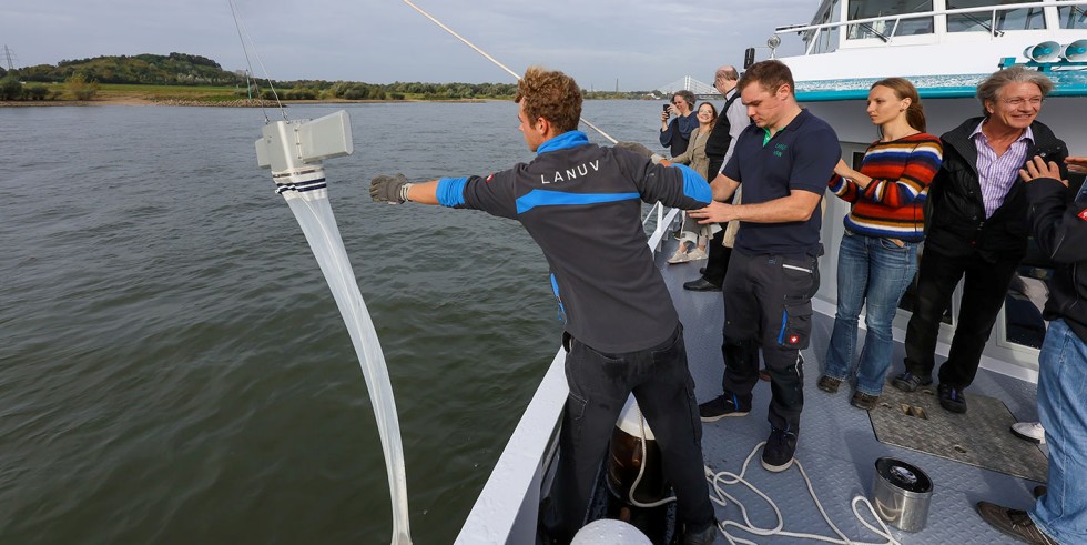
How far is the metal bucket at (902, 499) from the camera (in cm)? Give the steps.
Edges: (902, 460), (902, 531)
Real size: about 31.4 cm
Size in pixels = 531 - 460 = 71 px
Focal length: about 520 px
Distance = focal length * real size / size in pixels = 520 * 31.4 / 71 = 230.0 cm
